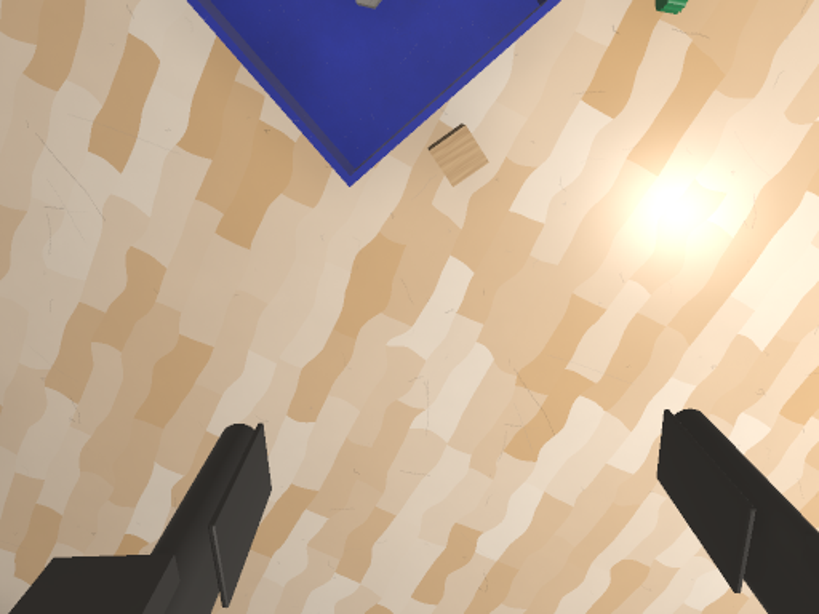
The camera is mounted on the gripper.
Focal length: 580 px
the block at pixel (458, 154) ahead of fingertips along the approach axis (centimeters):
25.6
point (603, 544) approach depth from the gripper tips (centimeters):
29.1
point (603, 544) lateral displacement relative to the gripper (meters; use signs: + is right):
0.156
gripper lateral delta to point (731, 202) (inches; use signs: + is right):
8.4
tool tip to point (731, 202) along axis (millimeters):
287
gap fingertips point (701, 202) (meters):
0.345
